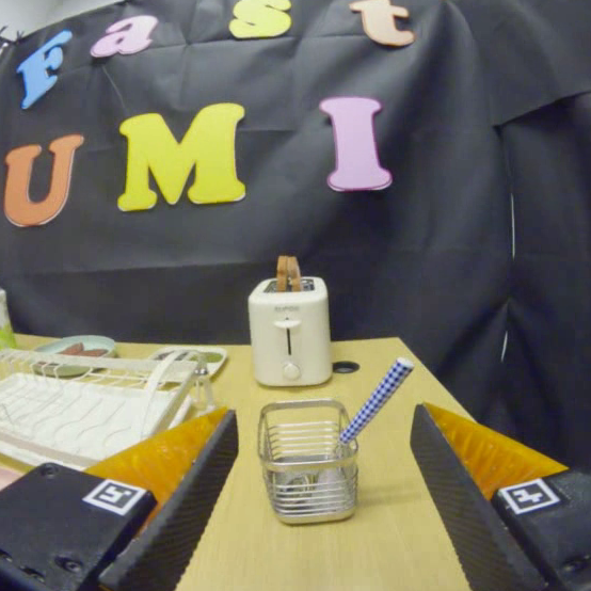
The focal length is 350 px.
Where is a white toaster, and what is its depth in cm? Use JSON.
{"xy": [288, 314], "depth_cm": 49.1}
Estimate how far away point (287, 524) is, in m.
0.21
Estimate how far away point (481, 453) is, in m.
0.10
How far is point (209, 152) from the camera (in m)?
0.79
